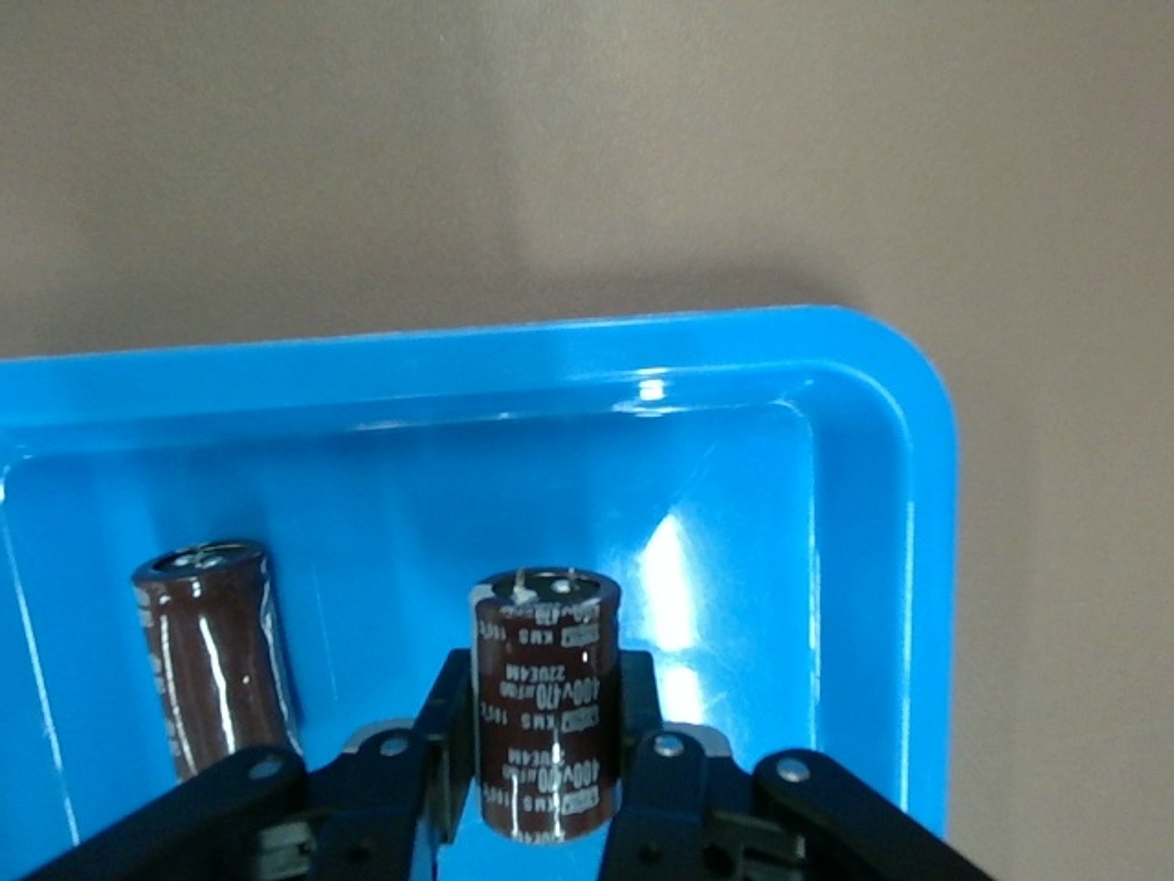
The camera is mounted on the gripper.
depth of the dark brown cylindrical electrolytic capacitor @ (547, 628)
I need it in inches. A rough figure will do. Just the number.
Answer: 5
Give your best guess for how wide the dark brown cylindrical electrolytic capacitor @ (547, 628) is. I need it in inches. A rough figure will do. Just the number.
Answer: 1
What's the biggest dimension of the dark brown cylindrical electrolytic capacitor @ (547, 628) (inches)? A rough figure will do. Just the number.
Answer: 2
